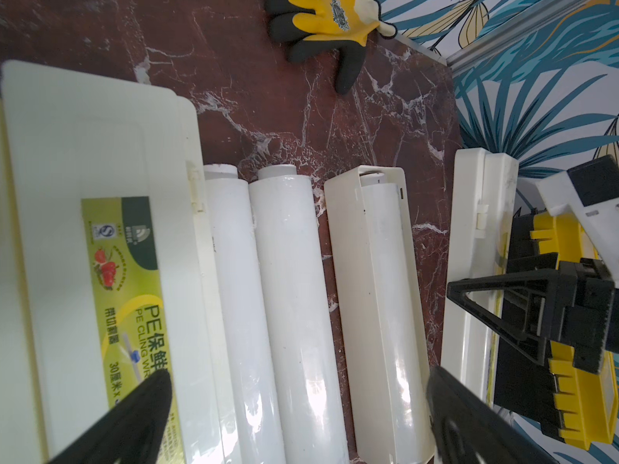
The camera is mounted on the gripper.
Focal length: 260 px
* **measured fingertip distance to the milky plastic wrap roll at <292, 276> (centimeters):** 14.6
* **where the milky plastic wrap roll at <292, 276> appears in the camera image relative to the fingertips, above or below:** above
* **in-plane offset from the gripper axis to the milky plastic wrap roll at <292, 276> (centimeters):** left: 0.5 / down: 5.6
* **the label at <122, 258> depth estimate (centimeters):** 13.7
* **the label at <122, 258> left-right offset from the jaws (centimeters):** left: 9.2
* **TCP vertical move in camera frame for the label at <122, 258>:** up
